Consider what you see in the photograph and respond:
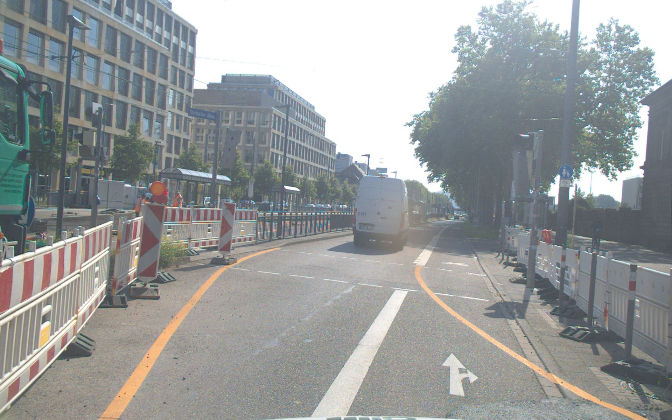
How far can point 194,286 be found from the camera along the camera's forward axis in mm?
9210

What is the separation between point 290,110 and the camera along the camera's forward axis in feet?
67.0

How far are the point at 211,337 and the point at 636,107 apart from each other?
44465 mm

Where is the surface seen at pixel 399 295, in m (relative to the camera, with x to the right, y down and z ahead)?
(1.02, 1.50, 10.03)

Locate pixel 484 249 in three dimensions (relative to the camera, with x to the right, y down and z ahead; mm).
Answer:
(6328, 1812, 25054)

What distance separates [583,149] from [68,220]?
130 feet

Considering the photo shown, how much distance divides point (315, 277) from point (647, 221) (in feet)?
111

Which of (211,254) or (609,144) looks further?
(609,144)

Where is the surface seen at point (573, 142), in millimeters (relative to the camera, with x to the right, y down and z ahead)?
(16928, -4426, 41323)

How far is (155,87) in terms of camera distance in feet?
235

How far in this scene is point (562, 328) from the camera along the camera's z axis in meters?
8.05

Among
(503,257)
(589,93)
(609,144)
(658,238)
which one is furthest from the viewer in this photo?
(609,144)

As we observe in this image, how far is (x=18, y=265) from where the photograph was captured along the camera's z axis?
3540 millimetres

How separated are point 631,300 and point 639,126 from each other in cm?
4363

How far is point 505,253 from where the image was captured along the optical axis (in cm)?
2279

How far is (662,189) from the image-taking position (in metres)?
35.3

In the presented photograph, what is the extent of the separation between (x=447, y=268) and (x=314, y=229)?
924 centimetres

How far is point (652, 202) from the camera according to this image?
3705 cm

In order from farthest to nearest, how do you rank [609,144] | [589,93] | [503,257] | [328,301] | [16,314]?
[609,144] > [589,93] > [503,257] > [328,301] > [16,314]

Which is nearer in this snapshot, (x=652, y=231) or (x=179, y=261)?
(x=179, y=261)

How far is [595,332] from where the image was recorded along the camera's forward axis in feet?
24.3

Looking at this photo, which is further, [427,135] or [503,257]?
[427,135]

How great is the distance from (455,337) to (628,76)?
41.0m
